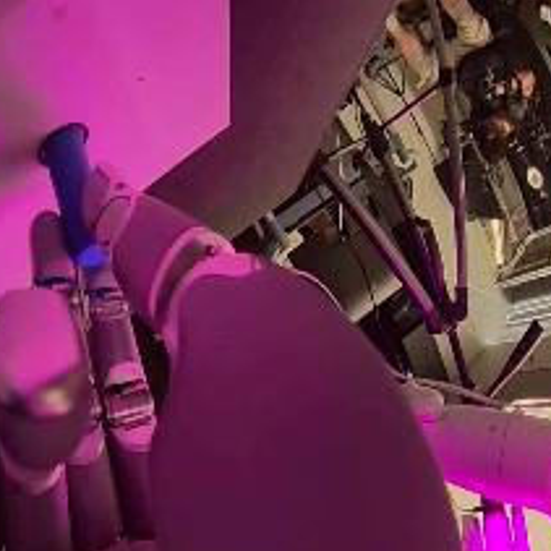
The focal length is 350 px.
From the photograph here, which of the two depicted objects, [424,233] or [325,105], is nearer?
[325,105]

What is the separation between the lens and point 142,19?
0.352ft

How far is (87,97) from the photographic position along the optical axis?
4.50 inches

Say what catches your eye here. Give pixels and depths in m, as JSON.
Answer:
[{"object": "blue peg", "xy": [66, 176], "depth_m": 0.106}]

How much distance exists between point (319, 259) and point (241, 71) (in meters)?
1.409

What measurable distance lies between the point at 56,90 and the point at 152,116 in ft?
0.203

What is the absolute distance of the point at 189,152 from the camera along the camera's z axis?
224 mm

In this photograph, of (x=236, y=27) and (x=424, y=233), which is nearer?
(x=236, y=27)

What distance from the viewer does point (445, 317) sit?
67.1 centimetres

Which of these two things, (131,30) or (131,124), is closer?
(131,30)

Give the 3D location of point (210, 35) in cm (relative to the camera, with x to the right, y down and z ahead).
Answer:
(-2.4, -8.5, 14.1)

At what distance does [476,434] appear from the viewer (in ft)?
1.317

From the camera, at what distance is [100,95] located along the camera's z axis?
0.391ft

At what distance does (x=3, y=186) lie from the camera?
10.9cm

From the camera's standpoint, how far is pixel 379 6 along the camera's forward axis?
0.230 m

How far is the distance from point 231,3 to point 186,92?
0.142 feet

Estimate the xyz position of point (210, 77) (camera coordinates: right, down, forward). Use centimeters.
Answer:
(-3.0, -8.1, 16.8)

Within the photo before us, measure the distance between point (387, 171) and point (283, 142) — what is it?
396 millimetres
